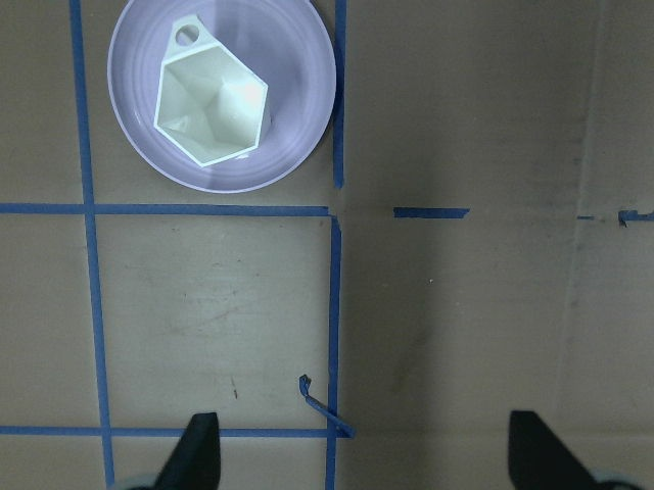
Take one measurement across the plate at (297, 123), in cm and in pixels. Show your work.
Physical span: about 19.8 cm
Opposite edges: (110, 96), (334, 96)
Span in pixels = 334 - 110 = 224 px
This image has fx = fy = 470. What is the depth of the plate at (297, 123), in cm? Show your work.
Distance = focal length * physical span / span in pixels = 470 * 19.8 / 224 = 41.5 cm
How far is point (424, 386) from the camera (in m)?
0.500
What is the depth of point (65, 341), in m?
0.484
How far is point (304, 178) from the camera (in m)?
0.455
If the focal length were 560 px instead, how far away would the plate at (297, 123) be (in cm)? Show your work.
Distance = focal length * physical span / span in pixels = 560 * 19.8 / 224 = 49.5 cm
